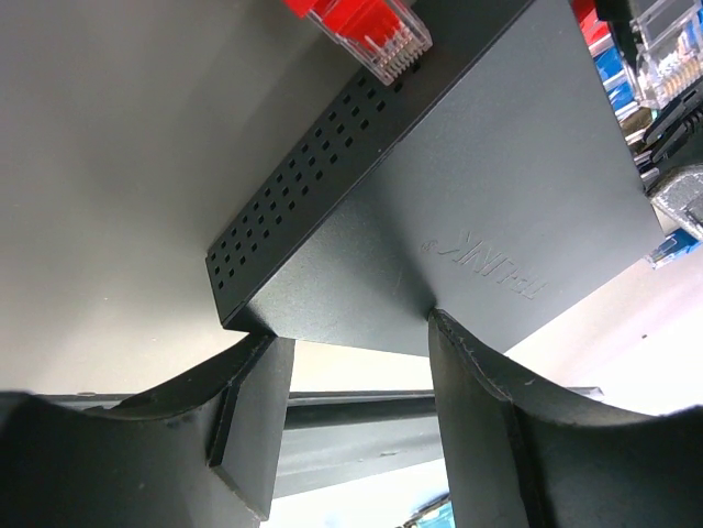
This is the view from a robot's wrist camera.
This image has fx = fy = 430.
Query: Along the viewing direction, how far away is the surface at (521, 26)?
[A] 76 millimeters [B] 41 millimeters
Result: [A]
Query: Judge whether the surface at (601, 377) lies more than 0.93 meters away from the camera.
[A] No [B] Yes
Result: [A]
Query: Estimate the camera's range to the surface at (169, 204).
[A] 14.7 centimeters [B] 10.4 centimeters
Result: [B]
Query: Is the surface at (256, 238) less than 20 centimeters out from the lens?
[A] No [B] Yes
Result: [B]
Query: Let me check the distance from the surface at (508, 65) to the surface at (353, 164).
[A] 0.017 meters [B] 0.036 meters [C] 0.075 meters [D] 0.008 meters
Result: [B]
